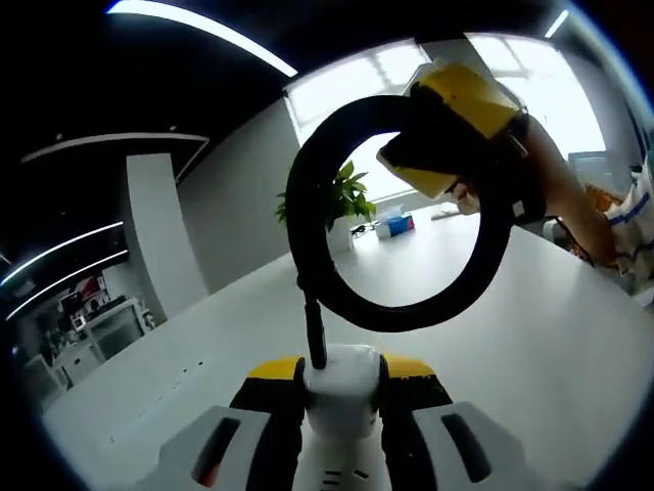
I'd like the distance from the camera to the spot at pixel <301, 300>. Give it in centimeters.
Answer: ~41.7 cm
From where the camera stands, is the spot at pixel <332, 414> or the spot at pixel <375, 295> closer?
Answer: the spot at pixel <332, 414>
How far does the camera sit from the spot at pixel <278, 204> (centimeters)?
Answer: ~239.9 cm
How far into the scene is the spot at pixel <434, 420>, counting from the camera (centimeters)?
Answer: ~5.0 cm
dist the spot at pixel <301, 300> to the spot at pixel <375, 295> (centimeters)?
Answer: ~15.2 cm
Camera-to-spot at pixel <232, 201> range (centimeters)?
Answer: ~257.8 cm
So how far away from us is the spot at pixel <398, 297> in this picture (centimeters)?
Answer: ~30.9 cm
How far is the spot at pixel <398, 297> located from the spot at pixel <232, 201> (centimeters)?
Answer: ~283.5 cm
